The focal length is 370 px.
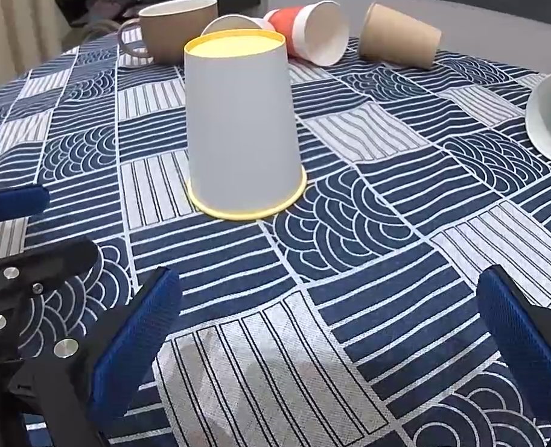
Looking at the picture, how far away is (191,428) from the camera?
0.12 meters

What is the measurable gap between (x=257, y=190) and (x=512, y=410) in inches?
6.49

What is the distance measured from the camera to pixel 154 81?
0.37 m

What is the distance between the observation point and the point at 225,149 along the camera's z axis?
18.5cm

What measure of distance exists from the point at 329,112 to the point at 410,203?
127 mm

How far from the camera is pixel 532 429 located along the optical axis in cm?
10.5

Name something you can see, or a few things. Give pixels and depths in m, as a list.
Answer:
- brown cup (401, 43): 0.353 m
- orange-and-white cup (311, 31): 0.352 m

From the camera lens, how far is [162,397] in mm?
133

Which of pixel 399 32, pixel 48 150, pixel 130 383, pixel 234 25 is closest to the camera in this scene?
pixel 130 383

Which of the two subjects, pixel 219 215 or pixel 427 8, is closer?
pixel 219 215

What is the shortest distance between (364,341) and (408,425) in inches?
1.64

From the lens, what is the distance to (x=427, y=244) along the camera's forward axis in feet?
0.61

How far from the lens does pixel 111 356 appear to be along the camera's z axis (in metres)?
0.07

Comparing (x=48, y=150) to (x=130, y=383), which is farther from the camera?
(x=48, y=150)

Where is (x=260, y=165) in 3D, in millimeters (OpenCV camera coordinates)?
(-8, -30, 192)

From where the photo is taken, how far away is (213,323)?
16.0cm

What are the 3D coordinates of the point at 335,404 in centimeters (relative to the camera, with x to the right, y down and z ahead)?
(2.0, 7.0, 12.9)

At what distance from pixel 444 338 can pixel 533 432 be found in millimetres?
60
